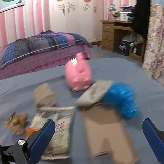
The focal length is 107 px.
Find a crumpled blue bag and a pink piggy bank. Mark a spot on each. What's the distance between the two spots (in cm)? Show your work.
Crumpled blue bag: at (121, 99), depth ≈ 21.2 cm
Pink piggy bank: at (78, 77), depth ≈ 26.6 cm
Gap in the image plane ≈ 10.8 cm
Depth gap = 26.6 − 21.2 = 5.4 cm
Total distance = √(gap in the image plane² + depth gap²) = √(10.8² + 5.4²) = 12.1 cm
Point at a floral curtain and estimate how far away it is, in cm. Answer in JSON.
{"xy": [160, 46], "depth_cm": 99.5}
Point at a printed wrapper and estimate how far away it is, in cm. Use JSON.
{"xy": [58, 124], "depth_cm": 20.1}
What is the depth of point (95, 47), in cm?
272.4
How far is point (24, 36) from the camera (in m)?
2.044
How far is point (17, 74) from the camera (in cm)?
84.3
